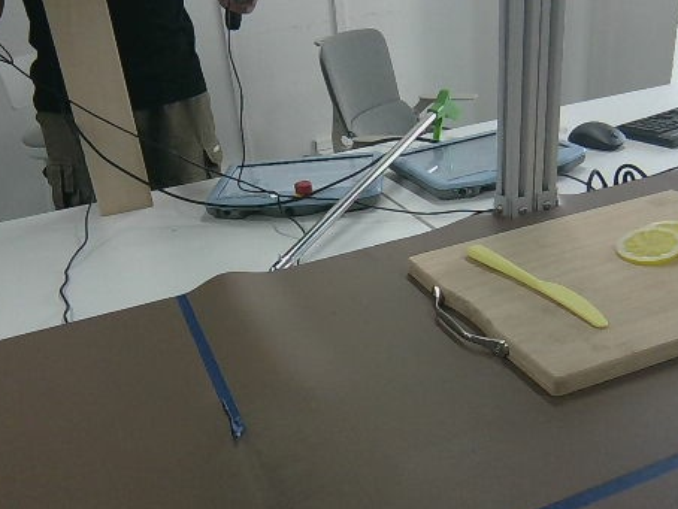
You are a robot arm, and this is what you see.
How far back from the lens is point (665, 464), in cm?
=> Approx. 41.9 cm.
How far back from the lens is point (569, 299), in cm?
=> Approx. 57.1 cm.
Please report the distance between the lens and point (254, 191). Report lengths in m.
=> Approx. 1.181 m.
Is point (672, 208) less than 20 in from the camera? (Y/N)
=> N.
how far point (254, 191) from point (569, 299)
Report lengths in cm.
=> Approx. 71.0 cm.
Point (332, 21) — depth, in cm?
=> Approx. 258.7 cm.
